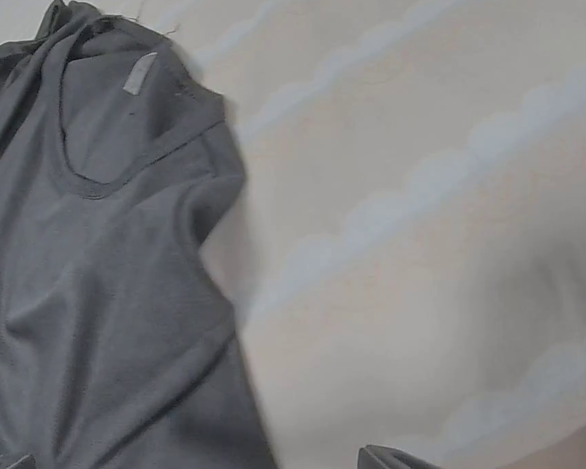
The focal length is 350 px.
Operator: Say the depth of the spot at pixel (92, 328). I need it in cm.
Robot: approx. 13.9 cm
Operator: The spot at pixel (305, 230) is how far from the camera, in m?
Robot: approx. 0.140 m
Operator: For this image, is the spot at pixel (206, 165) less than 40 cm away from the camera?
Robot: yes
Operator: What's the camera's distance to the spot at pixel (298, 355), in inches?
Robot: approx. 4.8 in
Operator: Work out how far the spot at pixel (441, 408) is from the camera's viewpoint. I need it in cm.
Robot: approx. 10.6 cm
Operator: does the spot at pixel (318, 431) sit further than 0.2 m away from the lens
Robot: no
